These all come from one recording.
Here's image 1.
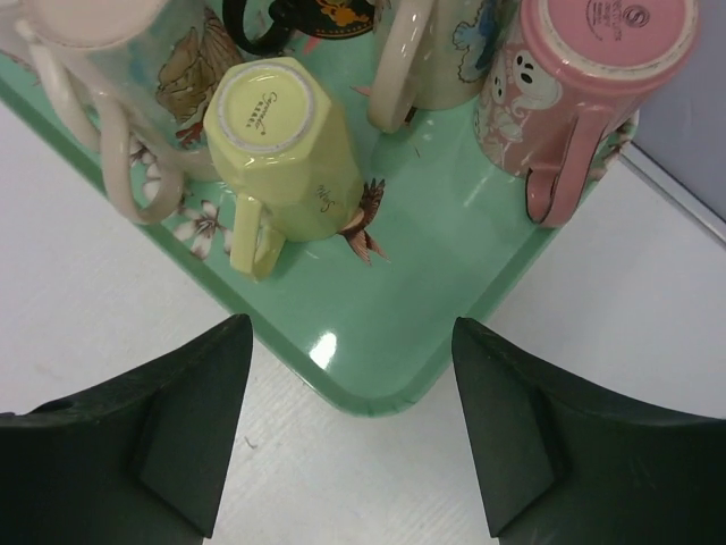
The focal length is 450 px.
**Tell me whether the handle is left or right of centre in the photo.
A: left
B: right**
B: right

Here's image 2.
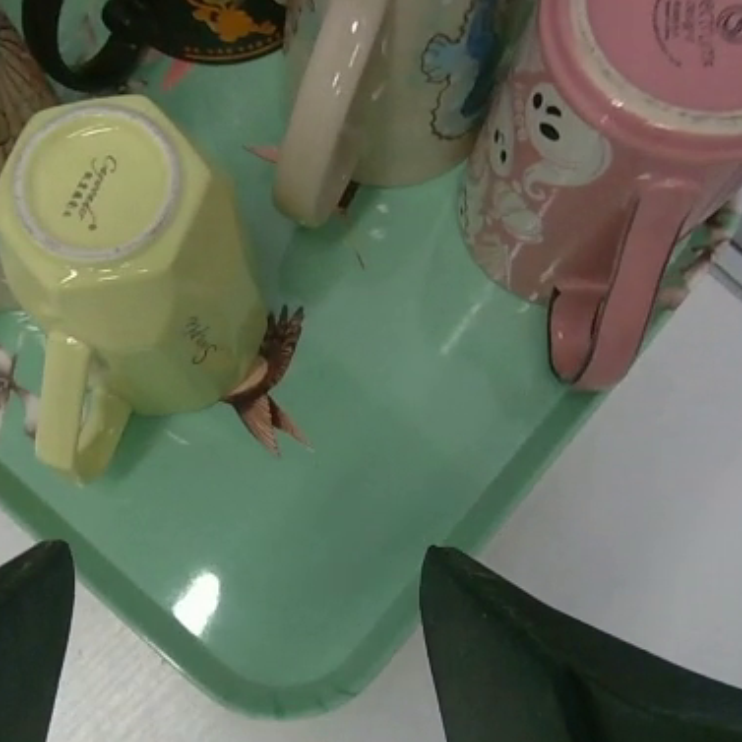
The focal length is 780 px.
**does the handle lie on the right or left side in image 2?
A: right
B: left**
A: right

